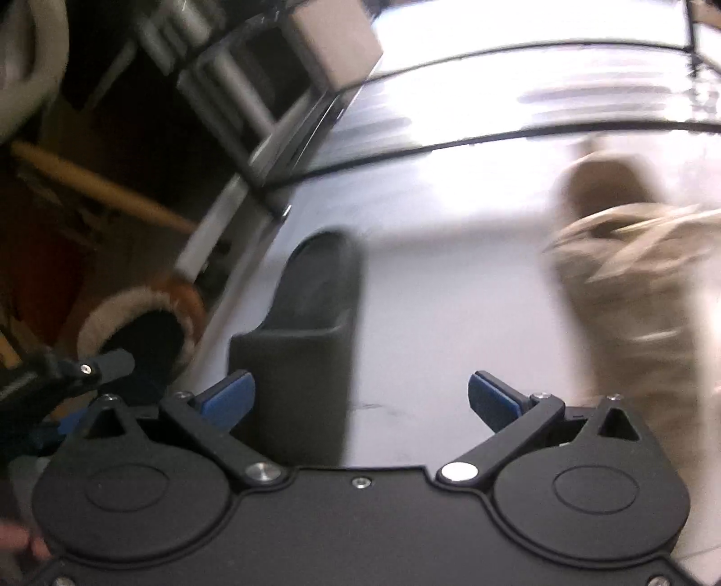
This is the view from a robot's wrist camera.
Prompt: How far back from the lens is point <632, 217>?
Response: 12.1 cm

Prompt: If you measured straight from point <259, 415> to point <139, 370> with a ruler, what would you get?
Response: 19.2 cm

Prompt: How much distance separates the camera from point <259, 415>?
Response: 20.2 cm

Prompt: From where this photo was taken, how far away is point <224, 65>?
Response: 38.2 cm

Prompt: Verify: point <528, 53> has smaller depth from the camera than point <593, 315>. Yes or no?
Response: no

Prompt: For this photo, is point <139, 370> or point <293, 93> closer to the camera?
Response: point <139, 370>

